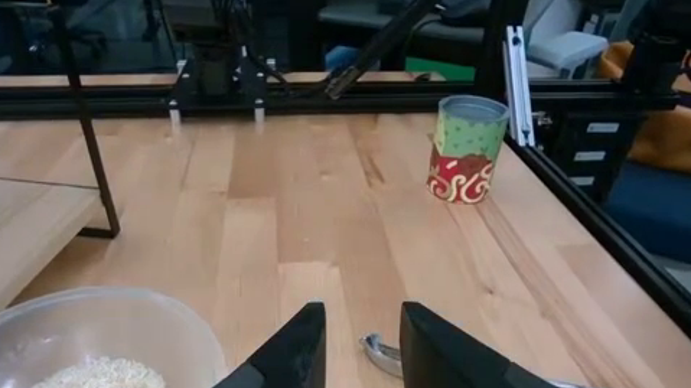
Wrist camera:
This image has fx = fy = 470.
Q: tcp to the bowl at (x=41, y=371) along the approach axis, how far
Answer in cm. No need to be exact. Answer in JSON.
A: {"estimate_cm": 13}
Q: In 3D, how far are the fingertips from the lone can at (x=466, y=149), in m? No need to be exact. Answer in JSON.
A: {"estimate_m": 0.35}
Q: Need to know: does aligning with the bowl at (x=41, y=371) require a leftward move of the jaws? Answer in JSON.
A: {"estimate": true}
